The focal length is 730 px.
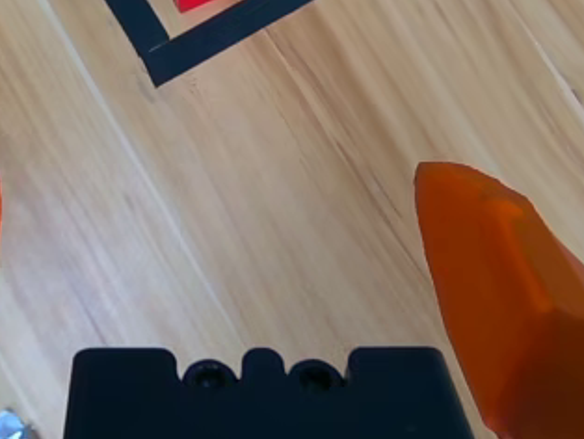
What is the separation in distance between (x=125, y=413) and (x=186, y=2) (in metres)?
0.334

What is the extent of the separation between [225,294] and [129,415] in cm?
30.7

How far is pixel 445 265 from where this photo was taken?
142 millimetres

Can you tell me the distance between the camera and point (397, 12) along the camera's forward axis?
40.1 centimetres

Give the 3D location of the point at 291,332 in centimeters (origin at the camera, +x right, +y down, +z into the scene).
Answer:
(-0.2, 5.7, 38.3)

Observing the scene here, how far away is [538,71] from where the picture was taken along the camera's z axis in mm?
406

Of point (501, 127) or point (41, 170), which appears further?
point (501, 127)

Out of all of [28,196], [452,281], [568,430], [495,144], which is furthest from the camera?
[495,144]

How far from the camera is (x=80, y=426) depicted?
2.92 inches

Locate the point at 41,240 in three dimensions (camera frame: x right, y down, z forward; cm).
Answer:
(-13.2, 1.2, 37.3)

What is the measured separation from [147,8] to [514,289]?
0.319 metres

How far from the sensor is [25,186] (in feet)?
1.227

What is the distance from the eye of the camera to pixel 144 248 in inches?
14.90

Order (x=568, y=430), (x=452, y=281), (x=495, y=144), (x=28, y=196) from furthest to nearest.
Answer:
(x=495, y=144) → (x=28, y=196) → (x=452, y=281) → (x=568, y=430)

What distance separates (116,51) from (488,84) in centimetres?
20.1

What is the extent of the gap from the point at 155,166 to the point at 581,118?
226 mm

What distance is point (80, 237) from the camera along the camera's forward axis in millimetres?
375

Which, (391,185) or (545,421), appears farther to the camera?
(391,185)

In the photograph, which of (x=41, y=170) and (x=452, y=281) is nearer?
(x=452, y=281)

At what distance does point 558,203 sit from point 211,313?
0.189 metres

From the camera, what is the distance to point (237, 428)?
0.250 ft

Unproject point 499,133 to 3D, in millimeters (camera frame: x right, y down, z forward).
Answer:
(108, -46, 401)

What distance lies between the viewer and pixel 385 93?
39.7 centimetres
